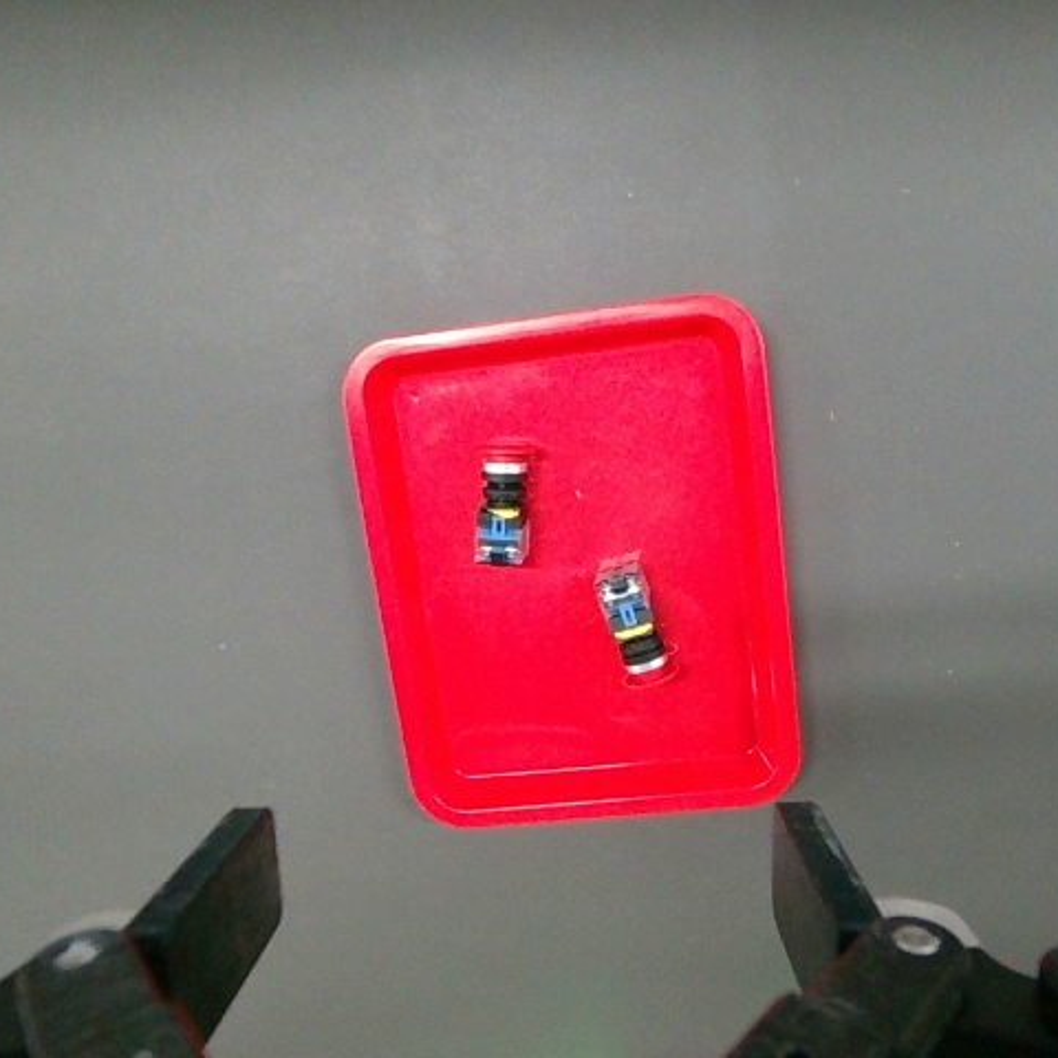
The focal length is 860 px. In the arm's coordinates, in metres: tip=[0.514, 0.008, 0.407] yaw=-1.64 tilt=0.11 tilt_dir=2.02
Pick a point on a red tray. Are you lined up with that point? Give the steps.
Red tray: at (642, 402)
Spot straight below the gripper: (628, 542)
Gap right in the image ≈ 0.010 m
Gap up in the image ≈ 0.093 m
Image right, in the arm's axes = (cos(yaw), sin(yaw)) = (cos(-1.64), sin(-1.64)) = (-0.069, -0.998)
Image up, in the arm's axes = (-sin(yaw), cos(yaw)) = (0.998, -0.069)
Move = gap right * image right + gap up * image up = 0.010 * (-0.069, -0.998) + 0.093 * (0.998, -0.069) = (0.092, -0.016) m
New position = tip + move = (0.514, 0.008) + (0.092, -0.016) = (0.606, -0.008) m
Distance to move = sqrt(0.092^2 + (-0.016)^2) = 0.093 m
Lined up (within 0.02 m)? 0.093 >= 0.02, so no
